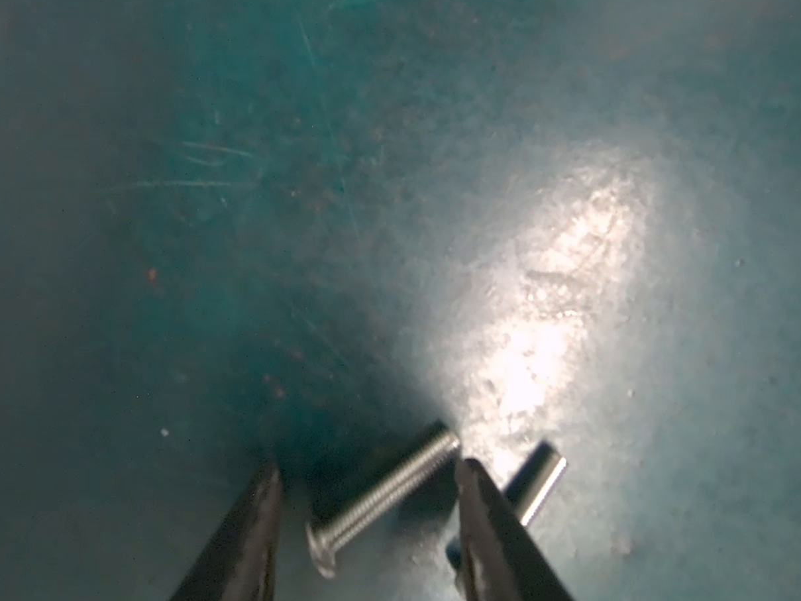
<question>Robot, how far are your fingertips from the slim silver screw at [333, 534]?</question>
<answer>roughly 1.2 cm</answer>
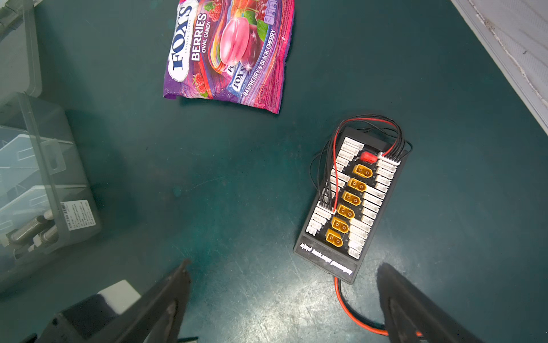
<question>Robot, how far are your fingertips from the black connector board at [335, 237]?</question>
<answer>roughly 11.8 cm</answer>
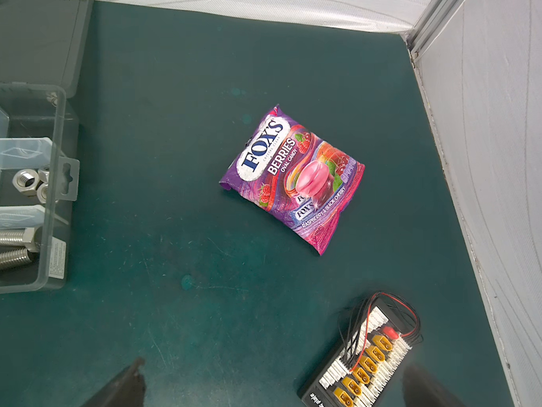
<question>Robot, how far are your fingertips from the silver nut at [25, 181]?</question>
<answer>roughly 34.5 cm</answer>
